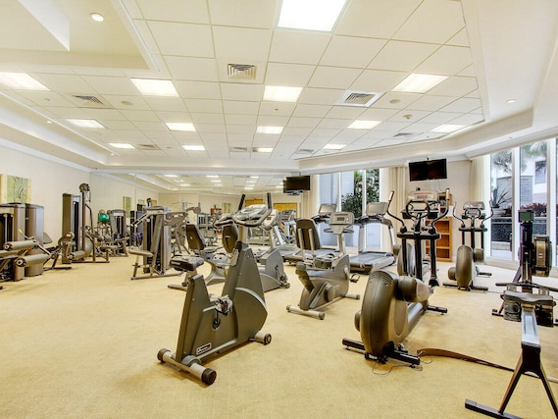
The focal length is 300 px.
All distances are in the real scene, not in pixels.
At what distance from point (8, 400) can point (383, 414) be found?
2.21 meters

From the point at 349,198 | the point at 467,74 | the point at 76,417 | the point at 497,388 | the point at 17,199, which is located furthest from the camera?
the point at 349,198

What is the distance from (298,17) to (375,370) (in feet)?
10.2

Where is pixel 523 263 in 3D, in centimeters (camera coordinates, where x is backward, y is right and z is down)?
(-335, 269, 59)

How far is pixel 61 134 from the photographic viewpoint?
6971 mm

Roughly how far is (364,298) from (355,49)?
2.73m

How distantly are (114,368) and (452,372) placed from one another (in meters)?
2.43

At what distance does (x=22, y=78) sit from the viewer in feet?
13.5

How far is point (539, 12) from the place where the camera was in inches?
105

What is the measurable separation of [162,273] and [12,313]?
235cm

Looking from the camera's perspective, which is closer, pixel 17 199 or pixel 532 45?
pixel 532 45

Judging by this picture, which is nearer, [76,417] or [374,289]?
[76,417]

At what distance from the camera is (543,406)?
177 centimetres

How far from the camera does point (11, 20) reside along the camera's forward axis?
2920mm

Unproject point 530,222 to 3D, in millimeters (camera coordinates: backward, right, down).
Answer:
(-3362, 2774, 141)

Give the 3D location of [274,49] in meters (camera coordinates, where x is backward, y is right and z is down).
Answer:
(-3.40, -0.06, -1.80)

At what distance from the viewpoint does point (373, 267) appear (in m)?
5.79

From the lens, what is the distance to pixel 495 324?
314 cm

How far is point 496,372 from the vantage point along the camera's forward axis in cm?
215

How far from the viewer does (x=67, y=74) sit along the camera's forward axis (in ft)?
12.9

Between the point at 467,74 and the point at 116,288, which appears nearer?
the point at 467,74

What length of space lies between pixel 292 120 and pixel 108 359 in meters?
4.89

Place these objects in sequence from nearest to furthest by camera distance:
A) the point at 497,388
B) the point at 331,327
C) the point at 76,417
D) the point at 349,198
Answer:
the point at 76,417 < the point at 497,388 < the point at 331,327 < the point at 349,198
